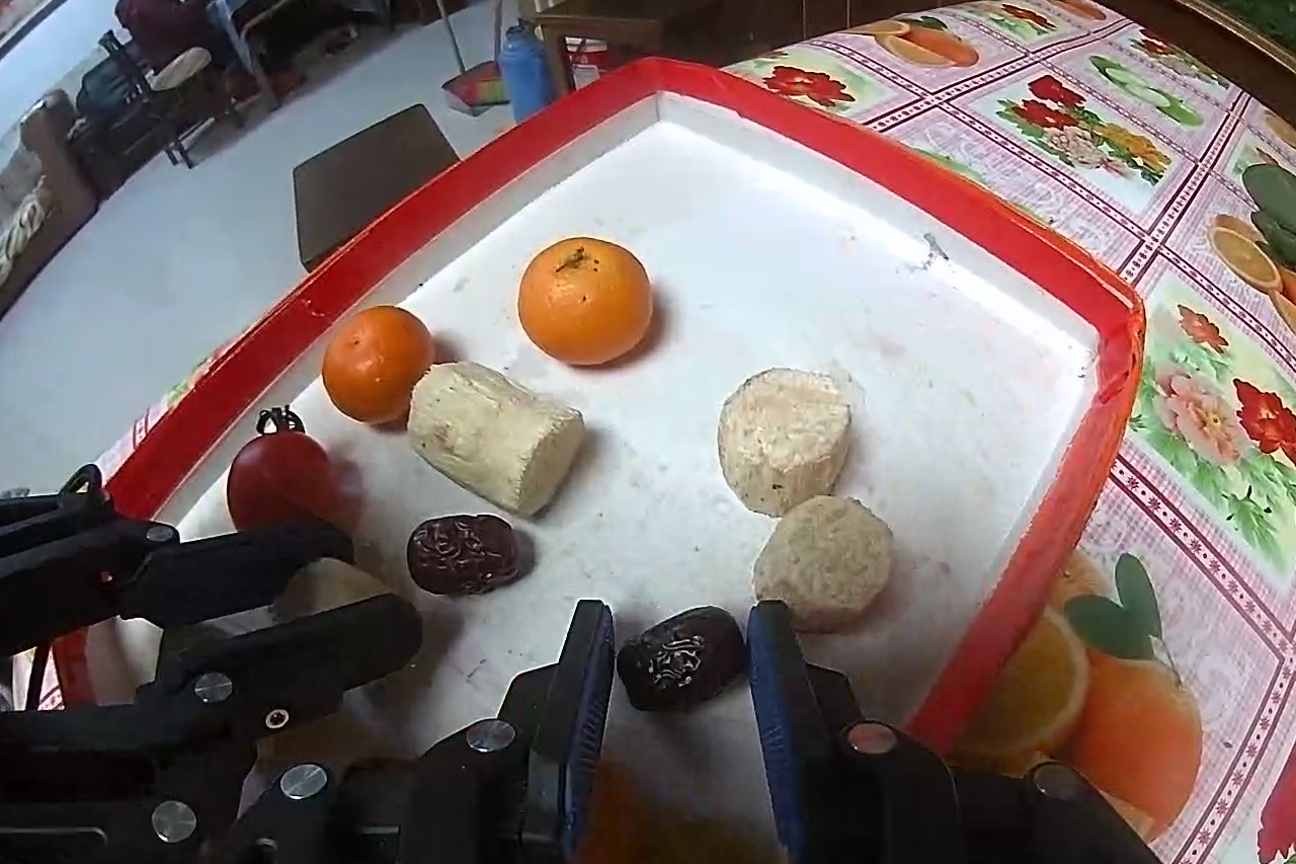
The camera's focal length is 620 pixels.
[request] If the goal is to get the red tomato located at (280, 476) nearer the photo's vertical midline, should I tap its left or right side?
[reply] Left.
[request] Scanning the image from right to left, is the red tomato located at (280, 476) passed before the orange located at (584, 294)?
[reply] No.
